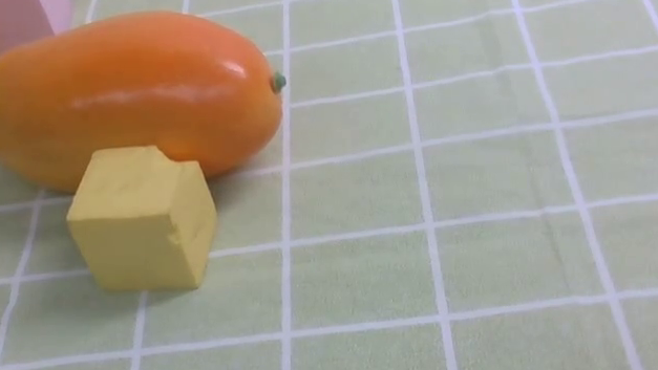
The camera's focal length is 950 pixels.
Which one is deeper in the image, the spot at pixel <584, 264> or the spot at pixel <260, 153>? Answer in a sentence. The spot at pixel <260, 153> sits farther back.
how far is it the spot at pixel <591, 152> to the spot at pixel <324, 19>
In mm, please. Tell me briefly. Somewhere around 142 mm.
Depth to the spot at pixel <324, 19>, please. In mm, please. Tell me briefly. About 420 mm from the camera.
How far off is the spot at pixel <209, 289> from whoever took this picture (mm)? Tell me briefly. Around 308 mm.
